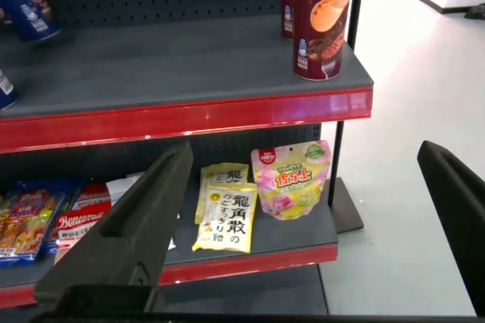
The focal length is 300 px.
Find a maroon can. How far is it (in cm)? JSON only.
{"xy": [321, 16], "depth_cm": 33.6}
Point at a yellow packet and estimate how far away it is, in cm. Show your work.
Pixel: (224, 229)
Edge pixels: (204, 214), (253, 221)
Span in the image = sqrt((253 - 204)^2 + (221 - 214)^2) = 49 px
Real span ≈ 12.1 cm
Depth = focal length * real span / span in the image = 300 * 12.1 / 49 = 74.1 cm
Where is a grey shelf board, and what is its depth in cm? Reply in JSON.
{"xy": [201, 61], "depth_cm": 44.5}
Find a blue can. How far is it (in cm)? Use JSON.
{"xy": [35, 13], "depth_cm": 43.9}
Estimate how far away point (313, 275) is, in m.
1.038
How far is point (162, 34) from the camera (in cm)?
53.5
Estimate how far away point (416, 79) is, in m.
2.151
